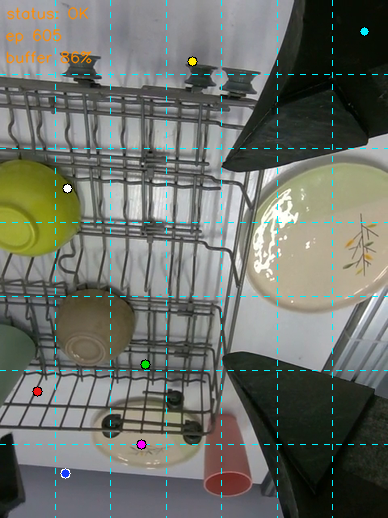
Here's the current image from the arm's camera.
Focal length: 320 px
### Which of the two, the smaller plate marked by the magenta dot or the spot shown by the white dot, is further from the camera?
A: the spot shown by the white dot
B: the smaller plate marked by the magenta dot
B: the smaller plate marked by the magenta dot

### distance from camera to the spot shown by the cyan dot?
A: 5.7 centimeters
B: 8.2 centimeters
A: 5.7 centimeters

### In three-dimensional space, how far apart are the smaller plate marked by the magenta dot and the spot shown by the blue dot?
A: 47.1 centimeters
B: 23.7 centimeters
B: 23.7 centimeters

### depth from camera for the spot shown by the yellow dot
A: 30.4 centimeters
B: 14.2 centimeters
A: 30.4 centimeters

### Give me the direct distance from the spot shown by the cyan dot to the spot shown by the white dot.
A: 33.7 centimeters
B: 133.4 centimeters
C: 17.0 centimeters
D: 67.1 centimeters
A: 33.7 centimeters

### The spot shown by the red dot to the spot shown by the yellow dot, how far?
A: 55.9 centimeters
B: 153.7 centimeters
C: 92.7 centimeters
A: 55.9 centimeters

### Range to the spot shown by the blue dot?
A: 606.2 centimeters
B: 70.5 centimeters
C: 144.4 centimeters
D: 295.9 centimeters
B: 70.5 centimeters

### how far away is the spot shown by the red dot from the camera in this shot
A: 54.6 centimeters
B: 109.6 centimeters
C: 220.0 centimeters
A: 54.6 centimeters

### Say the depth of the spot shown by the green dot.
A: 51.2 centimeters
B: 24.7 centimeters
A: 51.2 centimeters

